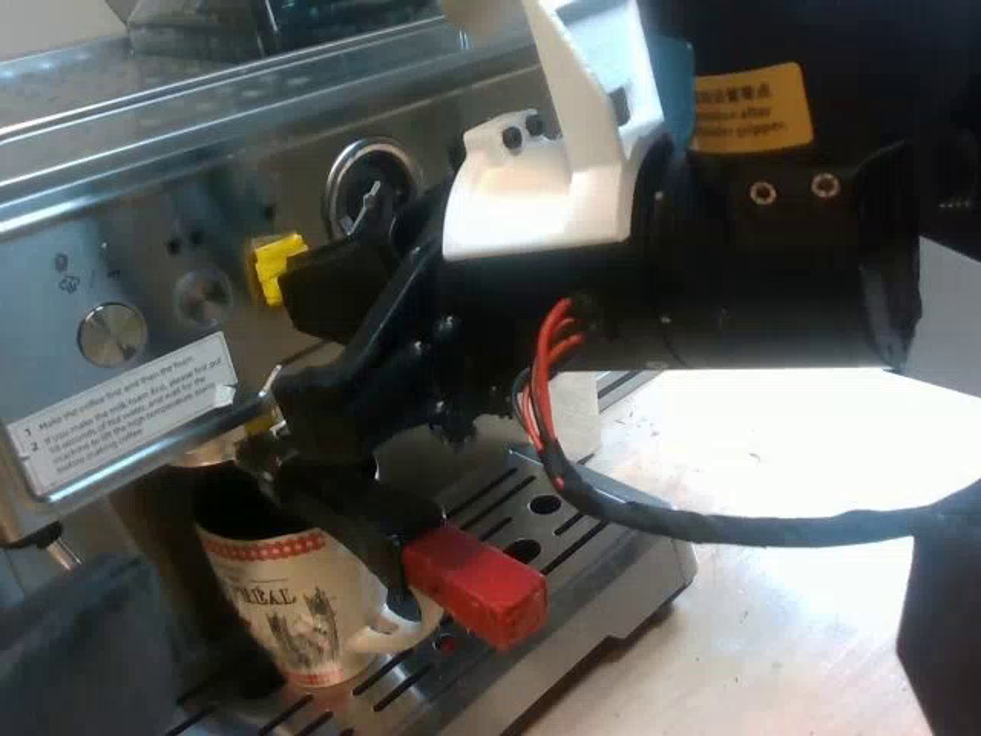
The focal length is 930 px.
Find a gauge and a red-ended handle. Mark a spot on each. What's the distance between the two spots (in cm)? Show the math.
Gauge: pixel (362, 181), depth ≈ 33.1 cm
Red-ended handle: pixel (460, 575), depth ≈ 28.9 cm
Gap in the image plane ≈ 13.7 cm
Depth gap = 33.1 − 28.9 = 4.2 cm
Straight-line distance = √(gap in the image plane² + depth gap²) = √(13.7² + 4.2²) = 14.3 cm
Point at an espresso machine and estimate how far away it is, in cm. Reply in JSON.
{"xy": [138, 200], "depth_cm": 27.4}
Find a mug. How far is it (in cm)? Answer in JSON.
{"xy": [307, 621], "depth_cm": 40.7}
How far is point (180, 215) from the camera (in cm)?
28.4
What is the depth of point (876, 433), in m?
0.666
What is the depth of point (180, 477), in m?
0.438
